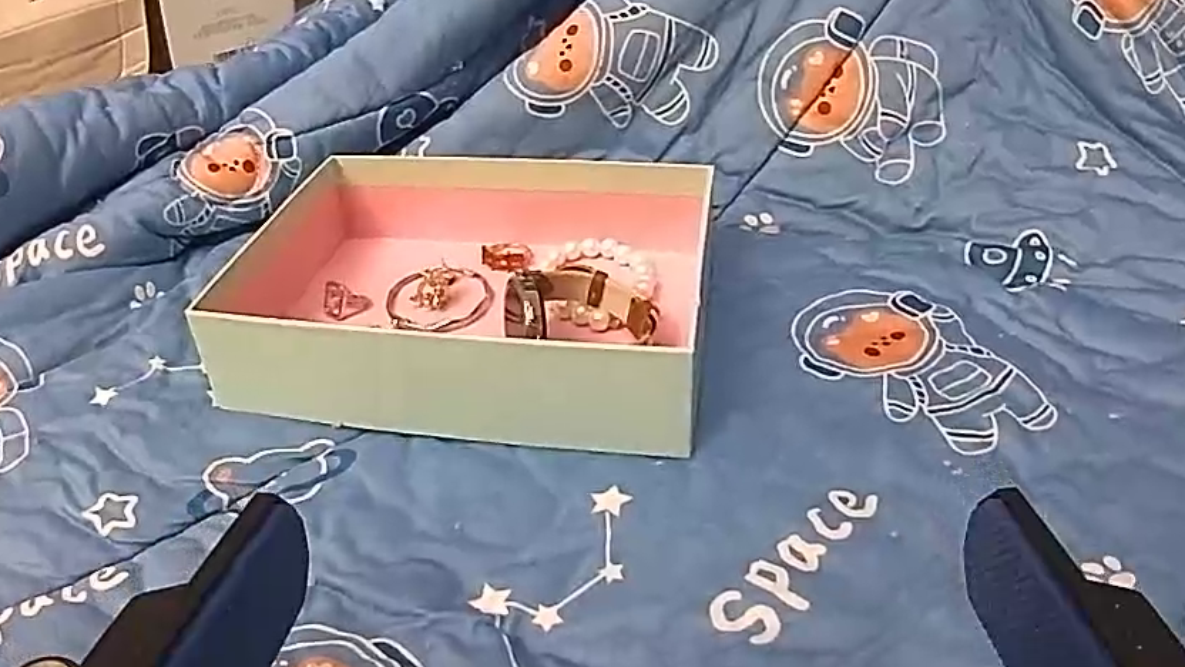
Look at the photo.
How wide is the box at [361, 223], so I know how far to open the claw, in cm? 21.6 cm
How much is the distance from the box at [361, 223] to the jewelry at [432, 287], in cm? 7.3 cm
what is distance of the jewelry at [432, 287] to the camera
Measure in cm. 41.8 cm
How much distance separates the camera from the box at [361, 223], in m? 0.459 m
